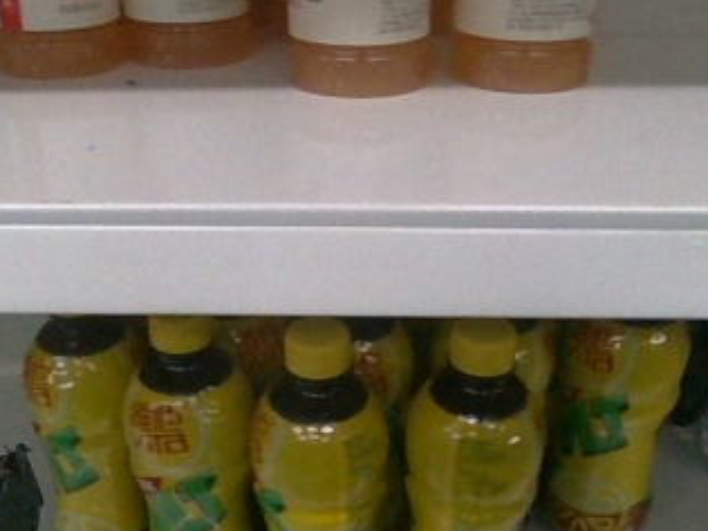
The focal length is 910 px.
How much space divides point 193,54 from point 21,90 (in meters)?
0.082

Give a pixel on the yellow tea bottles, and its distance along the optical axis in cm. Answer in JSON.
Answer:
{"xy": [323, 491], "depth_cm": 41.5}

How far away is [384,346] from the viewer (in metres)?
0.471

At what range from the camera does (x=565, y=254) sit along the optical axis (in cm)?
28.4

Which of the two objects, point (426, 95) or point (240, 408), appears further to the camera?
point (240, 408)

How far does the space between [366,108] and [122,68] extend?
0.442 ft

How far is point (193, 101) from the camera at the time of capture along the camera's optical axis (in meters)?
0.385

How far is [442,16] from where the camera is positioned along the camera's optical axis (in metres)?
0.424

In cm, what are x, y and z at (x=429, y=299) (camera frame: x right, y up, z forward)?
(2.3, -1.1, 28.7)

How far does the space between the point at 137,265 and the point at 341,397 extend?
0.513ft

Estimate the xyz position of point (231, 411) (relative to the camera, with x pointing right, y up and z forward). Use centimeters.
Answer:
(-6.0, -7.1, 43.5)

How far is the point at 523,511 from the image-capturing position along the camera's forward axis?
436 millimetres

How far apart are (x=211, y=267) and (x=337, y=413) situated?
0.147m

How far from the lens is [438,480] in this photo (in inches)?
16.64

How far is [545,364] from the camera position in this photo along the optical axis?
1.609 feet

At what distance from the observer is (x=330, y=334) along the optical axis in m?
0.409

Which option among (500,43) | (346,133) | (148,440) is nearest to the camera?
(346,133)

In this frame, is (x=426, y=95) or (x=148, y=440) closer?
(x=426, y=95)
